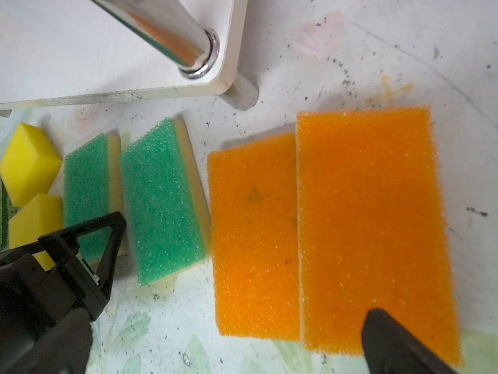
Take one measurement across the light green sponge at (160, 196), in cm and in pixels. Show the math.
Actual span: about 11.3 cm
Edge pixels: (145, 135), (179, 270)
Span in the image = sqrt((179 - 145)^2 + (270 - 135)^2) = 139 px
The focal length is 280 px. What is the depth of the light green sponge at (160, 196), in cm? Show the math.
Distance from the camera = focal length * actual span / span in the image = 280 * 11.3 / 139 = 22.8 cm
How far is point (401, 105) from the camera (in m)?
0.168
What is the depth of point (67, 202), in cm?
29.6
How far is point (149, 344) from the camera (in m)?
0.234
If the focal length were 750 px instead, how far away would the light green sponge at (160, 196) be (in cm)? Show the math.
Distance from the camera = focal length * actual span / span in the image = 750 * 11.3 / 139 = 61.0 cm
